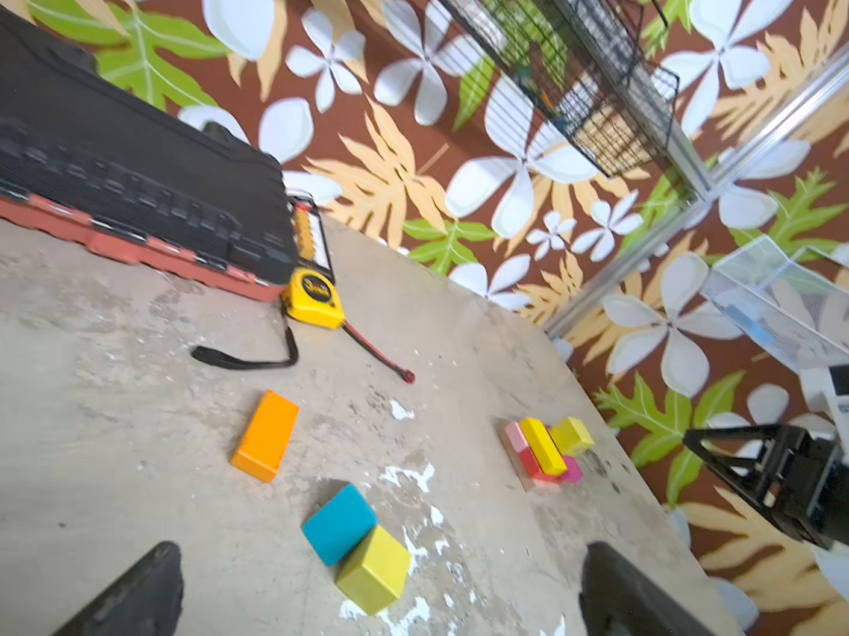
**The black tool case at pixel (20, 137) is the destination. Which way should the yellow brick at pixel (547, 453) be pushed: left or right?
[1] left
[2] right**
1

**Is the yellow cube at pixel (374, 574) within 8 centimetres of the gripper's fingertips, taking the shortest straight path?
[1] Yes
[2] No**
2

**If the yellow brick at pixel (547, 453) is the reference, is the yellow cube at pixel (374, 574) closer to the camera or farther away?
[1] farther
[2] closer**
2

